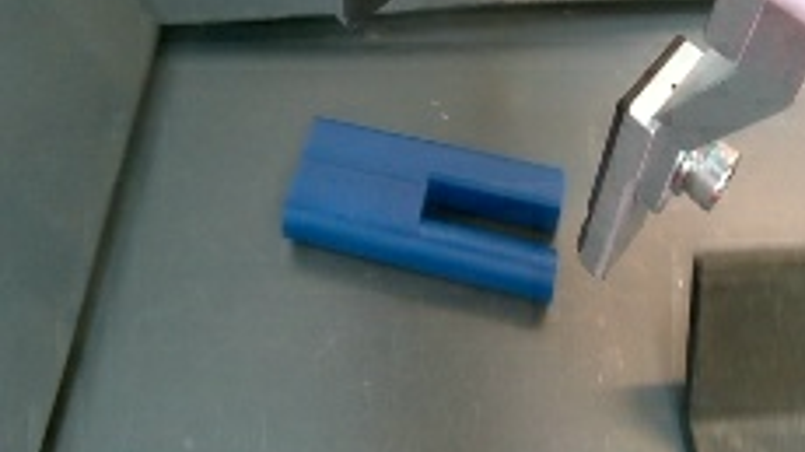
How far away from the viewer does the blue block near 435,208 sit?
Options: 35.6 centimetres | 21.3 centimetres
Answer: 21.3 centimetres
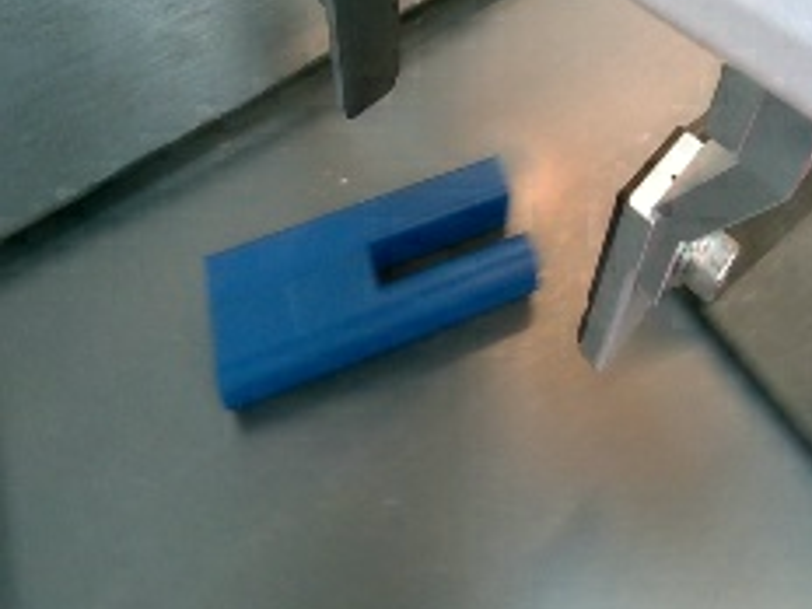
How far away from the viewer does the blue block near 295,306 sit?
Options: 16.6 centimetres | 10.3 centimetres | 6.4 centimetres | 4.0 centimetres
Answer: 16.6 centimetres
